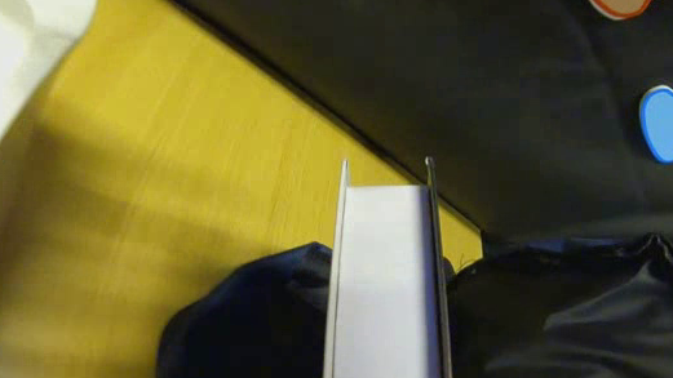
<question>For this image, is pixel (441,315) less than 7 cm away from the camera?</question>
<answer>no</answer>
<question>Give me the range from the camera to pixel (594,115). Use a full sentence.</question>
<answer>The depth of pixel (594,115) is 37.8 cm.</answer>
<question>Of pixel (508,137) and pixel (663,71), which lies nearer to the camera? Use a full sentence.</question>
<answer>Comparing how far pixel (508,137) and pixel (663,71) are from the camera, the nearer is pixel (663,71).</answer>
